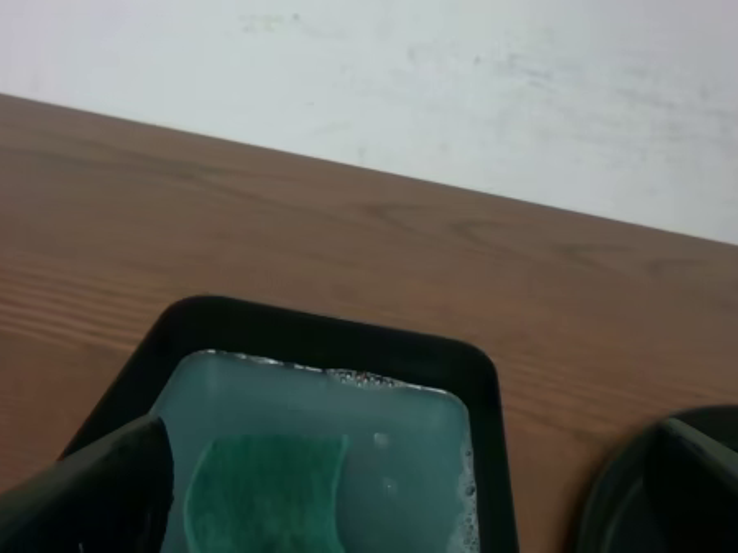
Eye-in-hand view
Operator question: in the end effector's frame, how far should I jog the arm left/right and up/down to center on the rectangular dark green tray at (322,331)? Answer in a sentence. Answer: The alignment correction needed for the rectangular dark green tray at (322,331) in the gripper frame is 2.0 in left and 4.2 in down.
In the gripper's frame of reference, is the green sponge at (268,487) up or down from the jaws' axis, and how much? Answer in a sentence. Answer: The up/down offset of the green sponge at (268,487) from the tool axis, in the gripper's frame, is 4.6 in down.
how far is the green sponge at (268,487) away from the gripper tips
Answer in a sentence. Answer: Right now, the green sponge at (268,487) is 6.3 in from the gripper tips.
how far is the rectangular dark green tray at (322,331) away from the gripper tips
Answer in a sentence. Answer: Right now, the rectangular dark green tray at (322,331) is 8.9 in from the gripper tips.
